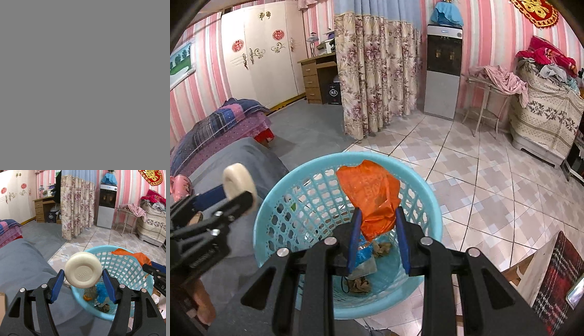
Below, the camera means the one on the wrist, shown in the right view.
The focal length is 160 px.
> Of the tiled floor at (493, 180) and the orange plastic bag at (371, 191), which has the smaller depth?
The orange plastic bag.
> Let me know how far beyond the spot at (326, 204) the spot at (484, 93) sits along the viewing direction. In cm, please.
About 84.8 cm.
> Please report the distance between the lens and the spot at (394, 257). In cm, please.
About 33.8 cm.
